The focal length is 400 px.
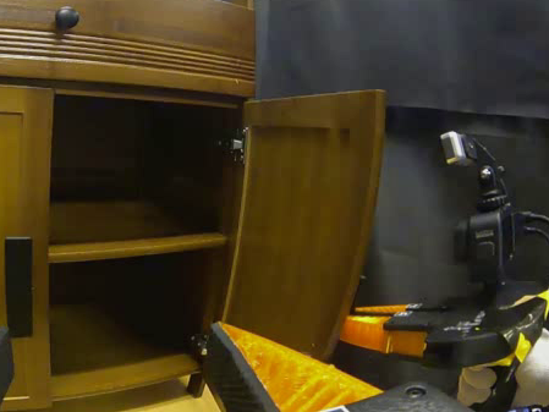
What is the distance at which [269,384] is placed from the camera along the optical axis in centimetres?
11.2

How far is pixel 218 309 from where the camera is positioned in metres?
0.567

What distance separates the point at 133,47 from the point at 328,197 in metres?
0.280

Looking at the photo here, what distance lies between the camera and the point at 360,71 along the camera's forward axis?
105.2 cm

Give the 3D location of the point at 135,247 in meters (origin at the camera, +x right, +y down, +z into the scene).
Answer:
(-0.171, 0.061, 0.464)

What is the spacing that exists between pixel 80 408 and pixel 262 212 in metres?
0.459

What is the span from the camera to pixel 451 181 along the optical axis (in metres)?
1.089

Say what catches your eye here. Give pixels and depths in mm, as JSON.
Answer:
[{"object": "dark vertical handle", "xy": [17, 286], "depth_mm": 330}, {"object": "wooden shoe cabinet", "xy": [27, 36], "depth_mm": 287}]

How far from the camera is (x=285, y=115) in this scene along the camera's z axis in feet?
1.482

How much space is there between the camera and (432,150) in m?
1.077

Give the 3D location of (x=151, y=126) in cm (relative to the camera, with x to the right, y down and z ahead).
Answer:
(-23.3, -17.4, 70.7)

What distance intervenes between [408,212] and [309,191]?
80.0cm

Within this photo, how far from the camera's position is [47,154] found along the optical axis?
0.337m

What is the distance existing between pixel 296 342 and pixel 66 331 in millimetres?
450

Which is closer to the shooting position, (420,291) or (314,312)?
(314,312)

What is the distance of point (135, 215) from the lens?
2.038 feet

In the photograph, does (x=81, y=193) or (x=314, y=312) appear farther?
(x=81, y=193)

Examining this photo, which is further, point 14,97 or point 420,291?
point 420,291
